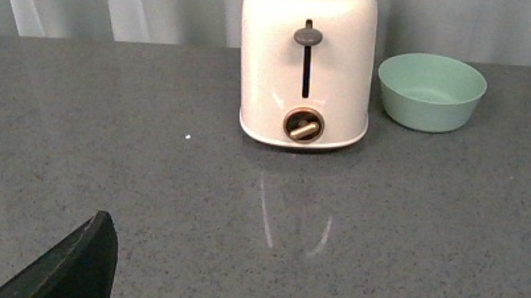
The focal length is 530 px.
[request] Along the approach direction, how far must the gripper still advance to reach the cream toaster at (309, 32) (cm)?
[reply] 35.2
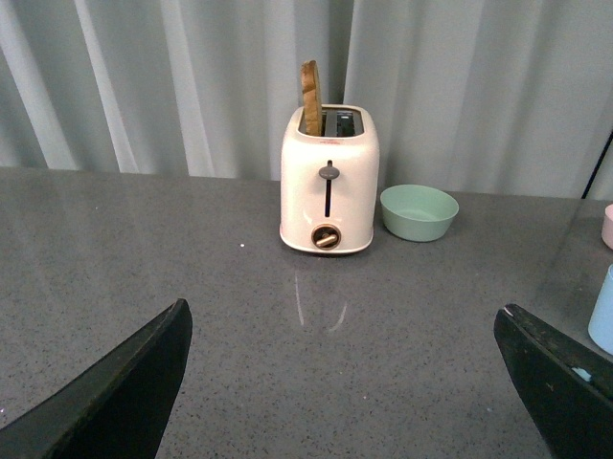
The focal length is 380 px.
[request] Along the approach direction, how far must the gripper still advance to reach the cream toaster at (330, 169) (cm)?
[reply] 35.1
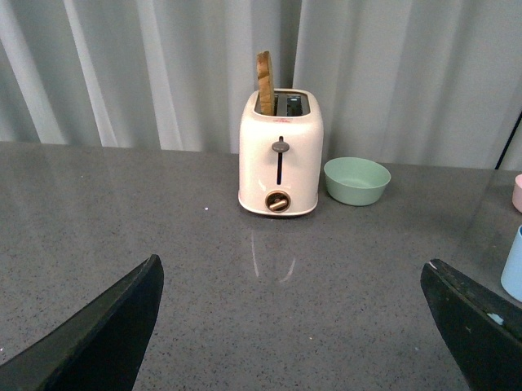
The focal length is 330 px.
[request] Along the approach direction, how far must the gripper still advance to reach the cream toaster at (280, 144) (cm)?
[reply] 35.1
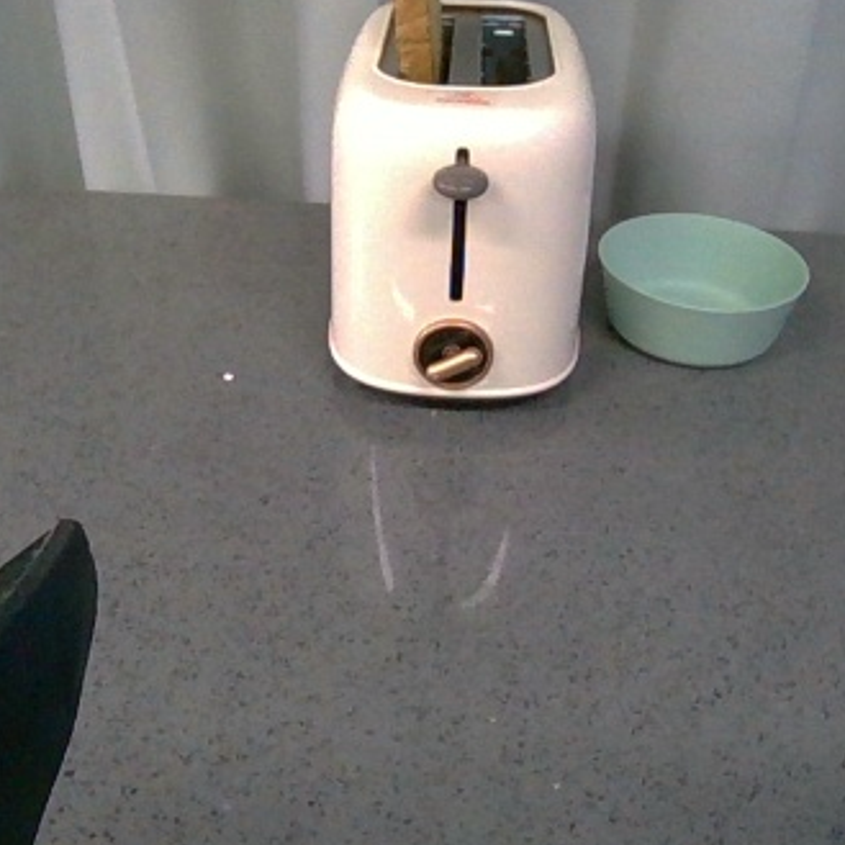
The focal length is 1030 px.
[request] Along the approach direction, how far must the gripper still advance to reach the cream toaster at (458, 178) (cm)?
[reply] 34.5
